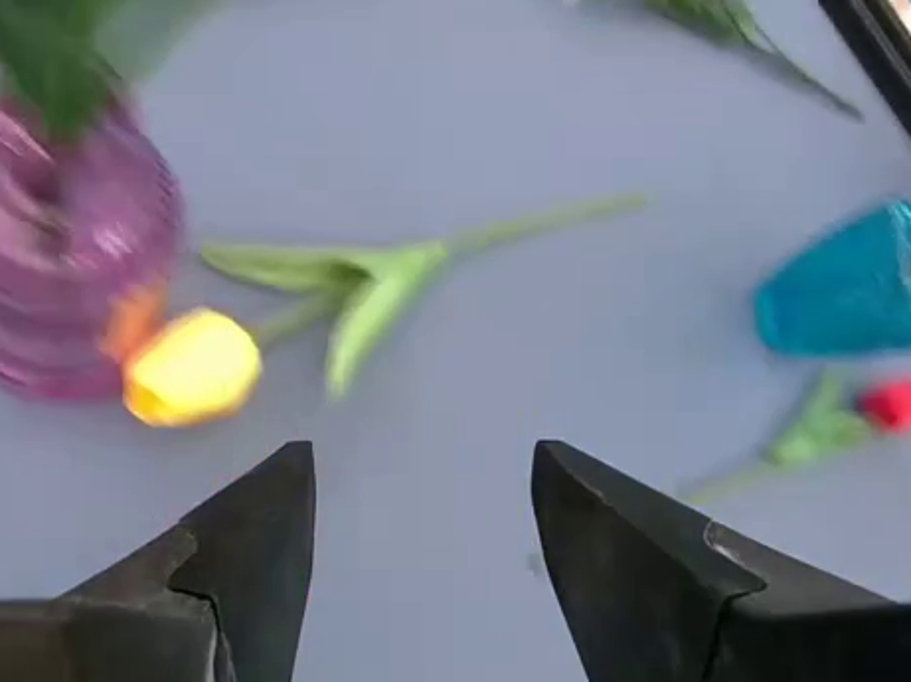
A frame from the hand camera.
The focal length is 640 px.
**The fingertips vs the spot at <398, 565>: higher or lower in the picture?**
Higher.

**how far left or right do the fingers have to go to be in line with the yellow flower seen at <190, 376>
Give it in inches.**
Left by 2.7 inches.

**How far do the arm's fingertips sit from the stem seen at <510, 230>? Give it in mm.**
262 millimeters.

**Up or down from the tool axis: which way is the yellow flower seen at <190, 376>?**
Down.

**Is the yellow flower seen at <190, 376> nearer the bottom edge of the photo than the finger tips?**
No.

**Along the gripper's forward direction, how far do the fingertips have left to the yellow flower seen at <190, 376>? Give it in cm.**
10.3 centimeters.

